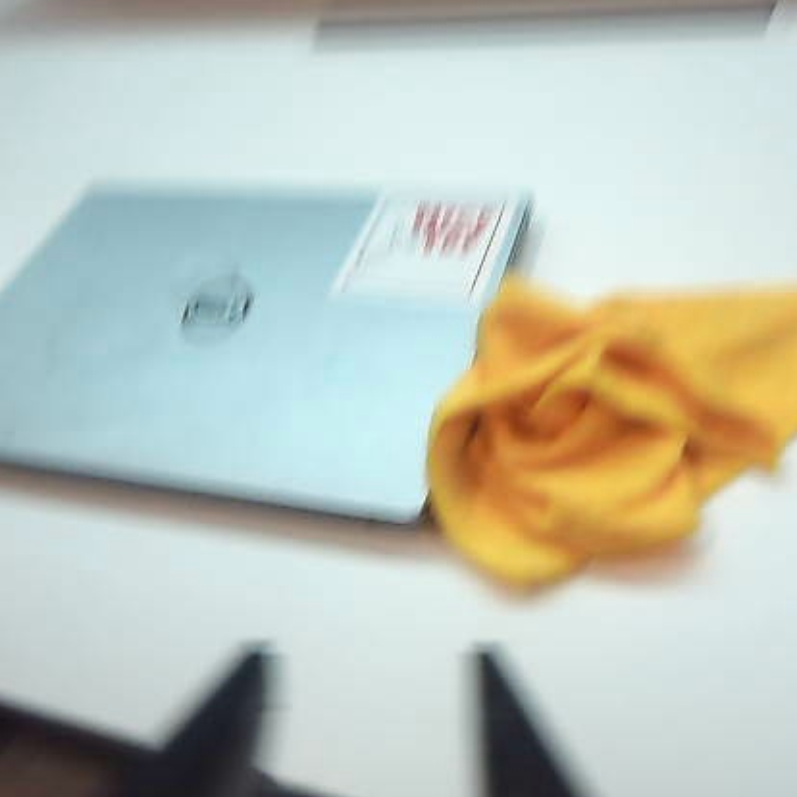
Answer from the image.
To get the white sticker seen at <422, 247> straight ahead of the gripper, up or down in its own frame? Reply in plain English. To aim directly at the white sticker seen at <422, 247>, the end effector must shift, in its own frame, down.
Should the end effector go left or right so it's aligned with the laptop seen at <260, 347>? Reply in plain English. Aligning the TCP with the laptop seen at <260, 347> requires a shift to the left.
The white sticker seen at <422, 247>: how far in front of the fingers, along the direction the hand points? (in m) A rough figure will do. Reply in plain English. Moving straight along its axis, the tool tip reaches the level of the white sticker seen at <422, 247> after 0.39 meters.
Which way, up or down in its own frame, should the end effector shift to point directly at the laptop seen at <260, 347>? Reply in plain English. In the gripper's frame, pointing straight at the laptop seen at <260, 347> requires the gripper to move down.
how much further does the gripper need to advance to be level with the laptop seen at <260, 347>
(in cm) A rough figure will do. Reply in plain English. The forward distance from the fingertips along the gripper's pointing direction to the laptop seen at <260, 347> is 34 centimeters.
